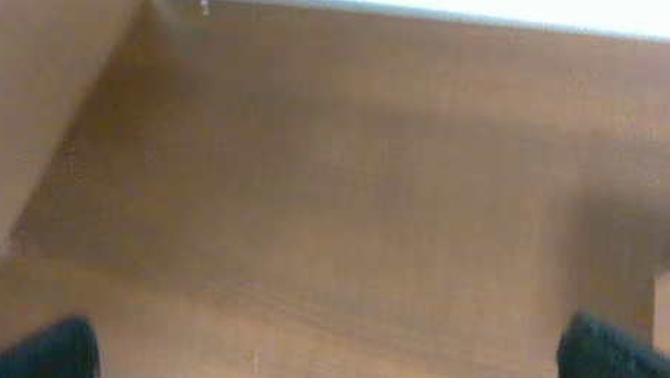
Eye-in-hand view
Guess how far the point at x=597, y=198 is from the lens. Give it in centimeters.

About 47.0 centimeters from the camera.

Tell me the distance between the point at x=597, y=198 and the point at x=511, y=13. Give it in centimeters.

Best guess: 25.1 centimeters.

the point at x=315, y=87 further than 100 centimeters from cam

no

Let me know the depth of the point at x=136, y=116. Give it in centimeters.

Maybe 60.5 centimeters.

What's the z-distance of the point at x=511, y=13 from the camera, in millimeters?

It's about 574 millimeters away.

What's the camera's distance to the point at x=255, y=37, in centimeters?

That's 63.1 centimeters.

